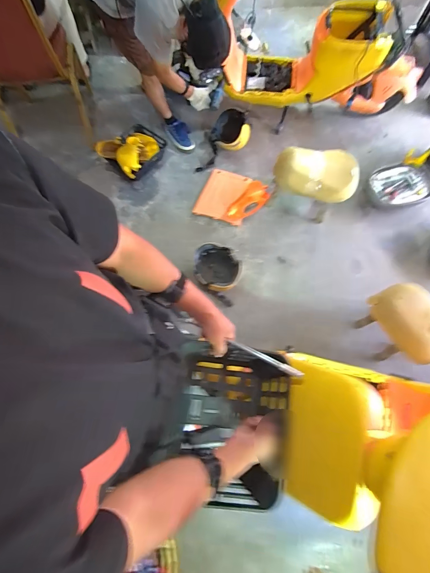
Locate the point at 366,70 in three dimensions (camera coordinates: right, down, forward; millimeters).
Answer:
(772, -1102, 1501)

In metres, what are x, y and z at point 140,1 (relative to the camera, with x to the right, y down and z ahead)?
(-0.287, -1.101, 1.137)

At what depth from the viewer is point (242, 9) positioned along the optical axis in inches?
81.98

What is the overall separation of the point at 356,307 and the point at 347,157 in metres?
0.745

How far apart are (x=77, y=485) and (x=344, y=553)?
55.15 inches

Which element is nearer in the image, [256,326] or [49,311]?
[49,311]

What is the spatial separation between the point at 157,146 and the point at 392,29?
1.339 m

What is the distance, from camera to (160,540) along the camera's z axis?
0.410 metres

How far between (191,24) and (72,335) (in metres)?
1.327

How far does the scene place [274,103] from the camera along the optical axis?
178.3 cm

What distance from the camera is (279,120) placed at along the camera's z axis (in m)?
1.907

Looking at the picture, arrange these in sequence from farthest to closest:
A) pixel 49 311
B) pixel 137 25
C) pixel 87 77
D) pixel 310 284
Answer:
pixel 87 77
pixel 310 284
pixel 137 25
pixel 49 311

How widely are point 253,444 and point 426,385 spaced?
862mm

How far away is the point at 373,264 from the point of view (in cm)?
165.8

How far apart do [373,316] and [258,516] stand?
1037 mm

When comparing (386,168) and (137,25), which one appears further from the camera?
(386,168)

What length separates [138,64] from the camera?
4.850 feet

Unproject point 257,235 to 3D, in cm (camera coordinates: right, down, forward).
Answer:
(24.2, -29.3, 171.4)

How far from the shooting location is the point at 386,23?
56.92 inches

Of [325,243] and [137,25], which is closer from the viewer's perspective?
[137,25]

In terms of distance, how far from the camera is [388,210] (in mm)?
1722

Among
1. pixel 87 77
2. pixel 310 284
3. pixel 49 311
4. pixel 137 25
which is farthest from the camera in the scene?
pixel 87 77

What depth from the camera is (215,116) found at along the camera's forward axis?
1934 millimetres
